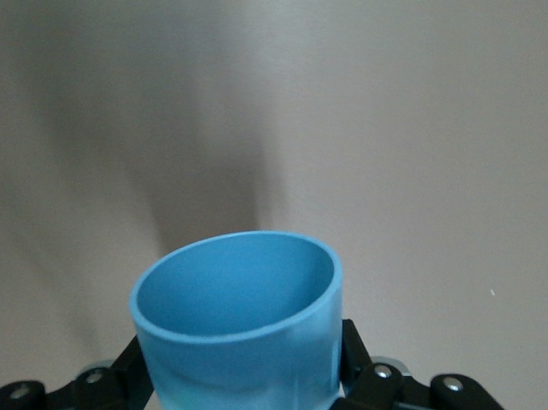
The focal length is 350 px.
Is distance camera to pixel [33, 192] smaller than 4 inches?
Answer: nope
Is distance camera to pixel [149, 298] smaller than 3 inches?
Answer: nope
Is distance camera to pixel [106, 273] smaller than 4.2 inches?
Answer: nope
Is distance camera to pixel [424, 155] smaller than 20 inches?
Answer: yep
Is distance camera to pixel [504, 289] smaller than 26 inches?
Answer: yep
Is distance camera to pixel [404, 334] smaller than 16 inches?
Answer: yep
